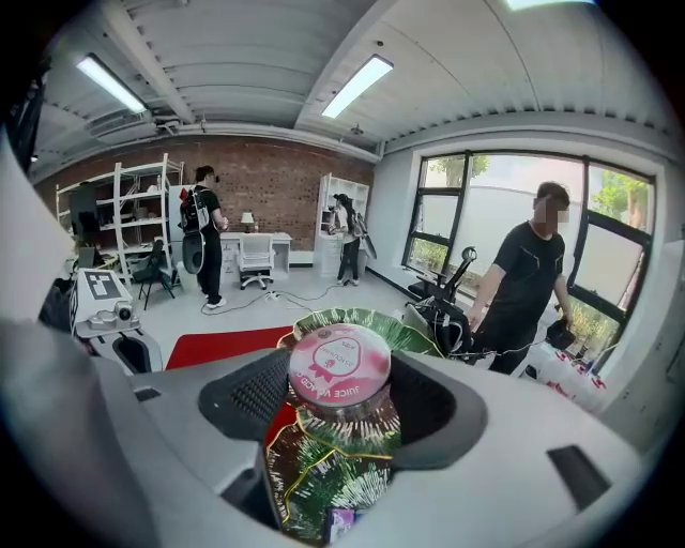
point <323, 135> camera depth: 9 feet
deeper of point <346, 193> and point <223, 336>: Point <346, 193>
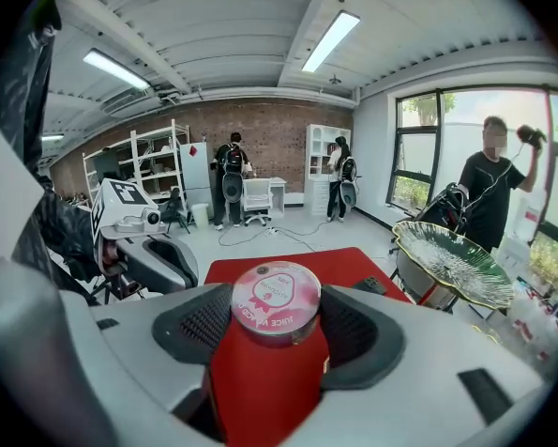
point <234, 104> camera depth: 8 feet
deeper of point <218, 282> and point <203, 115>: Point <203, 115>
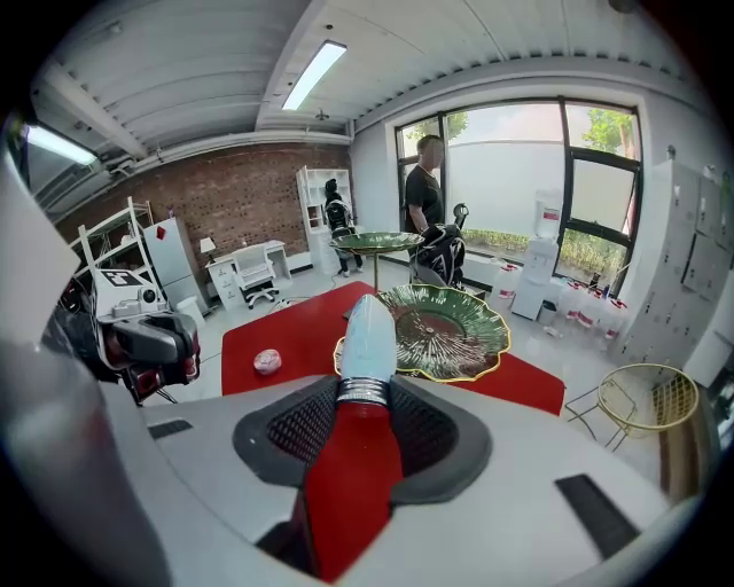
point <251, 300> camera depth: 7 feet
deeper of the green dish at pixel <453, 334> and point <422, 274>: Point <422, 274>
